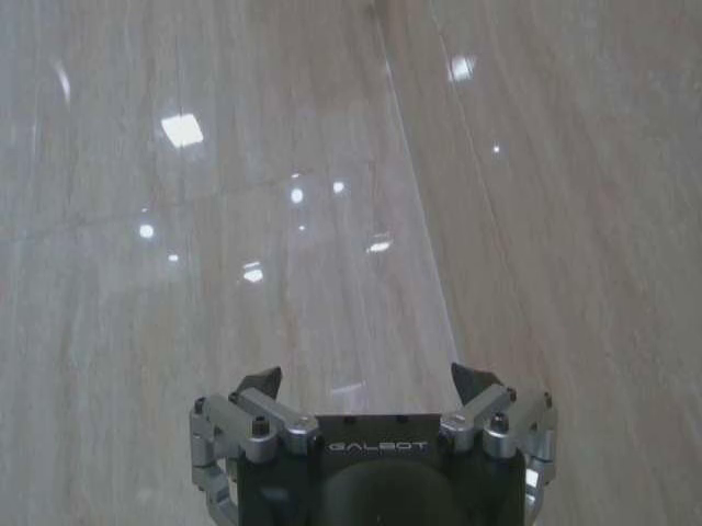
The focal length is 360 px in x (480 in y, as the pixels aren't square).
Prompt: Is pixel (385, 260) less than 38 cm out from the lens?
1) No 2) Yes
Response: 1) No

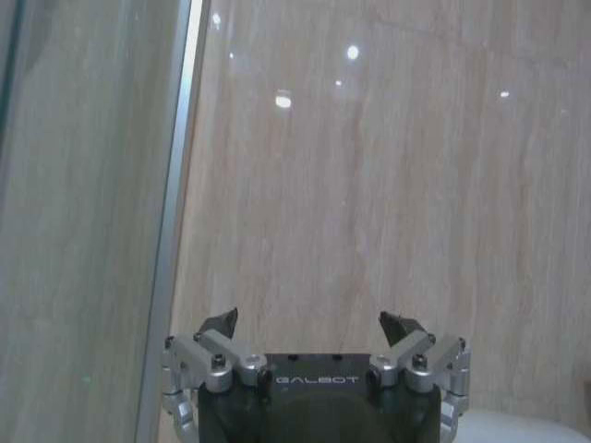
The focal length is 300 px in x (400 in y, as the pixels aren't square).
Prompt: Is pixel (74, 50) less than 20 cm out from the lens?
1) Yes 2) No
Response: 2) No

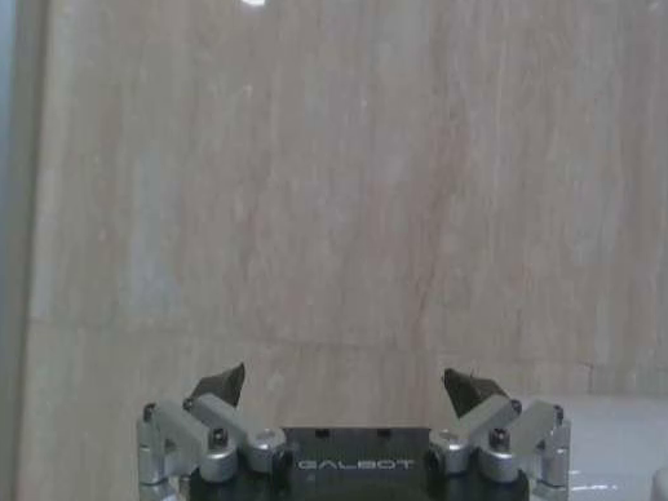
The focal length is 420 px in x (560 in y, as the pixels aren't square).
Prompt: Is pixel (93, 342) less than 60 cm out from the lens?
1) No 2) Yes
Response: 2) Yes

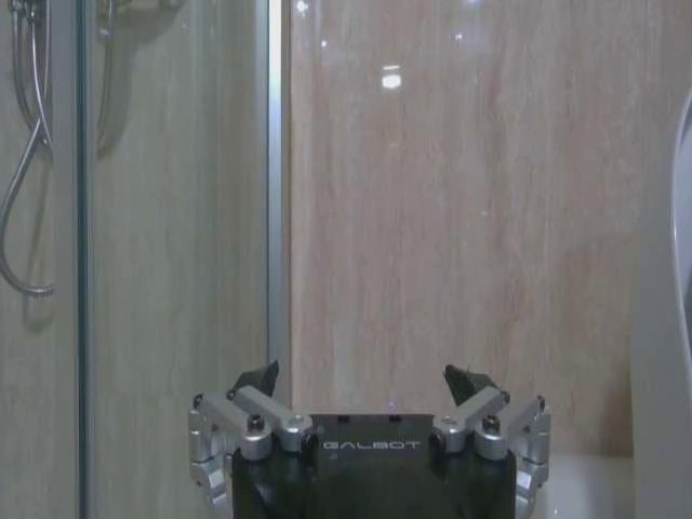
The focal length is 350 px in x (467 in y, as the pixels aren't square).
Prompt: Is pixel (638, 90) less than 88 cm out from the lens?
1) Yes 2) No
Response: 1) Yes

